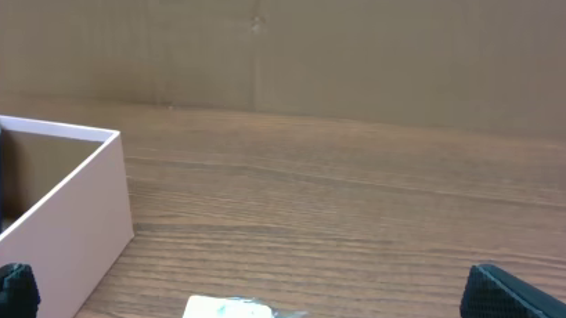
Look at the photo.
[request] depth from camera for the spot at pixel (144, 170)
Give it in cm. Answer in a sentence.
[reply] The distance from the camera to the spot at pixel (144, 170) comes out to 49.2 cm.
[request] The spot at pixel (166, 309) — depth (cm)? Answer in a sentence.
[reply] The camera sees the spot at pixel (166, 309) at a depth of 33.0 cm.
[request] The spot at pixel (206, 190) is how far from the camera (cm)? Answer in a sentence.
[reply] Seen from the camera, the spot at pixel (206, 190) lies at a depth of 46.6 cm.
[request] Please estimate how far the spot at pixel (519, 310) lies from the spot at pixel (532, 214). Give it in cm. Answer in a sentence.
[reply] The spot at pixel (519, 310) and the spot at pixel (532, 214) sit about 43.1 cm from each other.
[request] How far does the camera sit from the spot at pixel (532, 214) (cm)? Answer in a sentence.
[reply] Judging by eye, the spot at pixel (532, 214) is 46.2 cm from the camera.
[request] Range to the spot at pixel (136, 275) (cm)? Answer in a sentence.
[reply] From the lens, the spot at pixel (136, 275) is about 35.5 cm away.
[request] I want to know how far the spot at pixel (390, 147) is from the camera. Give it in cm. Answer in a sentence.
[reply] Seen from the camera, the spot at pixel (390, 147) lies at a depth of 57.3 cm.
